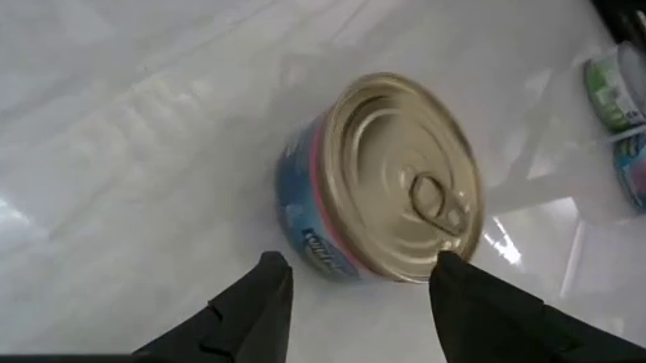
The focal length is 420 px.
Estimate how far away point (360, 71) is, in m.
0.232
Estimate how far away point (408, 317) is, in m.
0.206
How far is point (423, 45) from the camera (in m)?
0.273
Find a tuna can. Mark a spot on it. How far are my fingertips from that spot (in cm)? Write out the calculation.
Where the fingertips would meet: pixel (359, 273), depth ≈ 11.0 cm
Tuna can: pixel (382, 194), depth ≈ 15.9 cm
Forward = object depth − fingertip depth = 15.9 − 11.0 = 4.9 cm
Right of the fingertips ≈ 1.3 cm
Down from the fingertips ≈ -2.1 cm
Straight-line distance = √(forward² + right² + down²) = √(4.9² + 1.3² + (-2.1)²) = 5.5 cm
